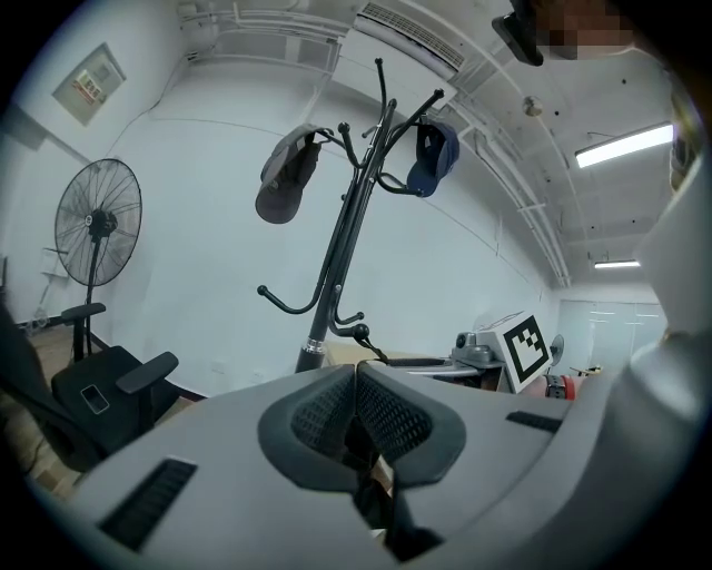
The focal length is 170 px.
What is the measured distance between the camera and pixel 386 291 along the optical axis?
143.0 cm

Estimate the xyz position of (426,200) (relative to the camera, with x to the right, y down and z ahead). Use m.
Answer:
(0.766, -0.864, 1.638)

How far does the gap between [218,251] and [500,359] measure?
147.1 centimetres

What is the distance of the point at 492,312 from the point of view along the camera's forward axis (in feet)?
6.634

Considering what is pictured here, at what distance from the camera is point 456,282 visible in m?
1.742

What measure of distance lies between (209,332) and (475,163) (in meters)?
3.859

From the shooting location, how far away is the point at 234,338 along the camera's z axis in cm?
102.6

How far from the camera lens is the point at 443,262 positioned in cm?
167.6

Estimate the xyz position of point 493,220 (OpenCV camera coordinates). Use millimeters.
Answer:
(2135, -931, 2102)

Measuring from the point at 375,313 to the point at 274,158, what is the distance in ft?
4.114

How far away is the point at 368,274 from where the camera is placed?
138.0cm

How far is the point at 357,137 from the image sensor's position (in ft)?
4.610

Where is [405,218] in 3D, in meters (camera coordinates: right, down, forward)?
(0.481, -0.600, 1.532)

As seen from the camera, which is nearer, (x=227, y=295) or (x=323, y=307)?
(x=323, y=307)

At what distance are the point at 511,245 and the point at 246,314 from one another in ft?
12.462

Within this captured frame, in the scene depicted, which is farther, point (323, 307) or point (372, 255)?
point (372, 255)

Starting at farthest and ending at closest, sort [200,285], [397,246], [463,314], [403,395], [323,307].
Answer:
[463,314] → [397,246] → [200,285] → [323,307] → [403,395]

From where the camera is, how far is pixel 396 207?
59.22 inches

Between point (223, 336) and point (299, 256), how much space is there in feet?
2.703

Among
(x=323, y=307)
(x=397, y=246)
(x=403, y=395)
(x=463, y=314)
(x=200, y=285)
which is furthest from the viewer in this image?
(x=463, y=314)

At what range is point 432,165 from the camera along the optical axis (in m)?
0.420

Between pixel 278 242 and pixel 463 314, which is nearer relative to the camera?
pixel 278 242

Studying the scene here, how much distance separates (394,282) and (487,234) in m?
1.800
